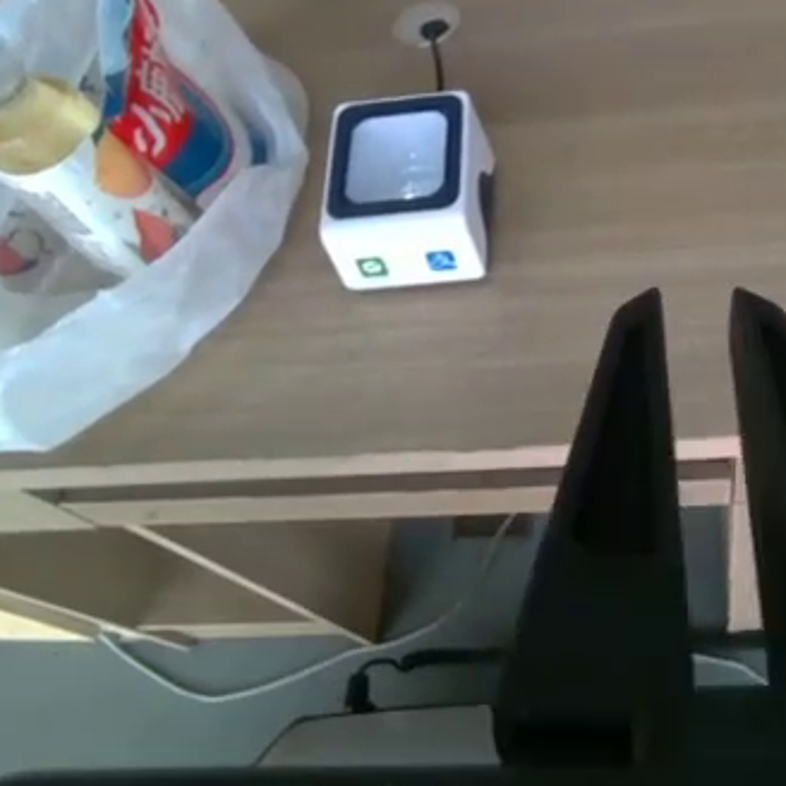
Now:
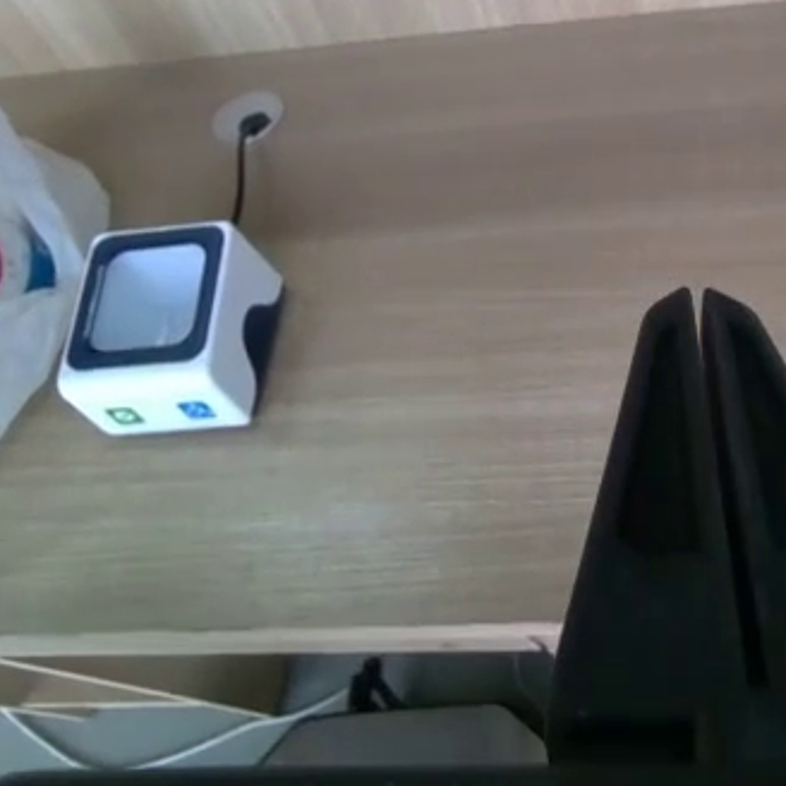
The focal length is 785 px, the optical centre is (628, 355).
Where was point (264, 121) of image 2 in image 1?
[443, 26]
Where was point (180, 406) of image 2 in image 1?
[428, 255]
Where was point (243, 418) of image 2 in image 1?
[480, 270]
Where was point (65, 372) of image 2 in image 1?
[326, 222]
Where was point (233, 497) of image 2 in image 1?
[476, 339]
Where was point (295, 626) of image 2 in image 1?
[556, 443]
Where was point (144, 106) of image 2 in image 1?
[324, 16]
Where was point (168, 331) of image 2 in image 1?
[416, 187]
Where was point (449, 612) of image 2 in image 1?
[698, 427]
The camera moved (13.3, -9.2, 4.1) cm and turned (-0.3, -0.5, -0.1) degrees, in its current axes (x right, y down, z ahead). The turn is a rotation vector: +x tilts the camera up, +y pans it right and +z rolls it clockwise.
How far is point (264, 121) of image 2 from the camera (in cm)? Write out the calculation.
Match in image 1: (443, 26)
Lens distortion: small
Corrected for the turn = (443, 26) rotated by (0.3, 0.5, 0.1) degrees = (450, 22)
Disparity in x = 450 - 264 = 186 px
Pixels from centre = 450 - 628 = -178 px
Depth = (focal length × move right - pixels from centre × move ahead) / disparity = (785 × 13.3 - (-178) × 4.1) / 186 = (10440.5 - (-729.8)) / 186 = 11170.3 / 186 = 60.1 cm
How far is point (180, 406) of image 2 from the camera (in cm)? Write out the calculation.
Match in image 1: (428, 255)
Lens distortion: small
Corrected for the turn = (428, 255) rotated by (0.3, 0.5, 0.1) degrees = (435, 251)
Disparity in x = 435 - 180 = 255 px
Pixels from centre = 435 - 628 = -193 px
Depth = (focal length × move right - pixels from centre × move ahead) / disparity = (785 × 13.3 - (-193) × 4.1) / 255 = (10440.5 - (-791.3)) / 255 = 11231.8 / 255 = 44.0 cm
